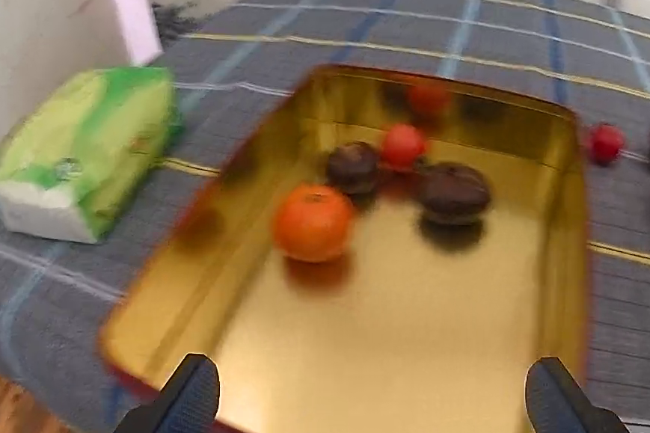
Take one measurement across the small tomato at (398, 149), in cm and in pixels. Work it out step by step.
Physical span ≈ 2.9 cm
Endpoints: (386, 162), (419, 129)
Apparent span = √((419 − 386)² + (162 − 129)²) = 47 px
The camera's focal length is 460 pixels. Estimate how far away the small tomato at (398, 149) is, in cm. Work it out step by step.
Depth = focal length × physical span ÷ apparent span = 460 × 2.9 ÷ 47 = 28.4 cm
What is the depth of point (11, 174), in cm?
22.2
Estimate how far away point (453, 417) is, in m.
0.185
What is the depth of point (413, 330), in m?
0.214
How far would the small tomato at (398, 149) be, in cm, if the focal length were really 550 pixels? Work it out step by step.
Depth = focal length × physical span ÷ apparent span = 550 × 2.9 ÷ 47 = 33.9 cm
